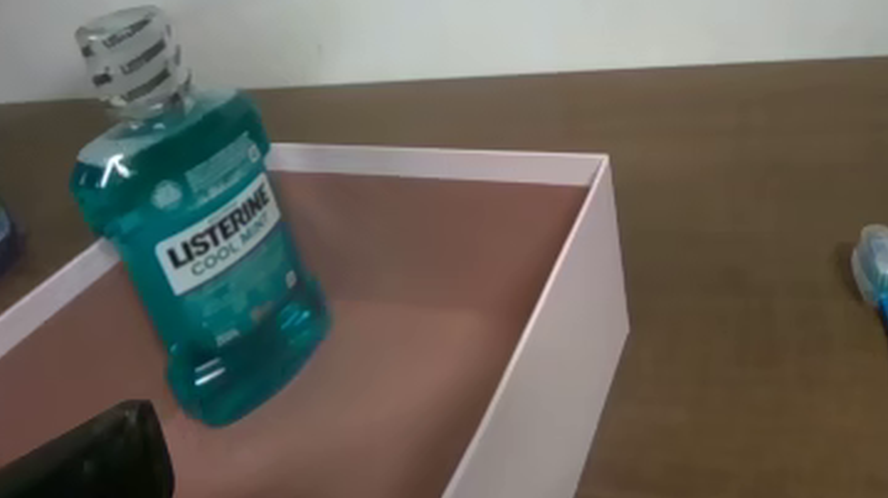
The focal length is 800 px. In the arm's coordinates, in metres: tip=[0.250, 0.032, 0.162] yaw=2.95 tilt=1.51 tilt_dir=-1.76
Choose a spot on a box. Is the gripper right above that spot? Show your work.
Box: at (558, 435)
Spot straight below the gripper: below the picture
Error right in the picture ~ -0.015 m
Error up in the picture ~ 0.125 m
Picture right, in the arm's axes = (cos(yaw), sin(yaw)) = (cos(2.95), sin(2.95)) = (-0.982, 0.190)
Picture up, in the arm's axes = (-sin(yaw), cos(yaw)) = (-0.190, -0.982)
Move = error right * picture right + error up * picture up = -0.015 * (-0.982, 0.190) + 0.125 * (-0.190, -0.982) = (-0.009, -0.126) m
New position = tip + move = (0.250, 0.032) + (-0.009, -0.126) = (0.241, -0.094) m
Length of the move = sqrt((-0.009)**2 + (-0.126)**2) = 0.126 m
Lined up (within 0.02 m)? 0.126 >= 0.02, so no
